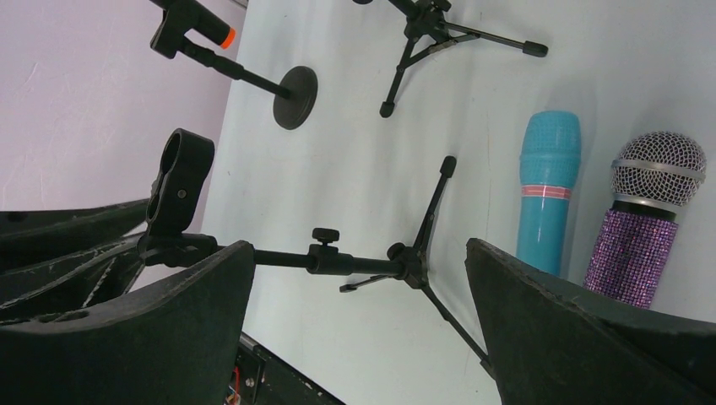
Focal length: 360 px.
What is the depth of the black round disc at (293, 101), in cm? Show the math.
Physical span ≈ 10.8 cm
Opposite edges: (284, 127), (307, 66)
Span in pixels = sqrt((307 - 284)^2 + (127 - 66)^2) = 65 px
Distance = focal length * physical span / span in pixels = 360 * 10.8 / 65 = 59.8 cm
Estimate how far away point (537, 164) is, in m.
0.291
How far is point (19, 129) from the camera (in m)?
0.643
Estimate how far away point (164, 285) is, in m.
0.094
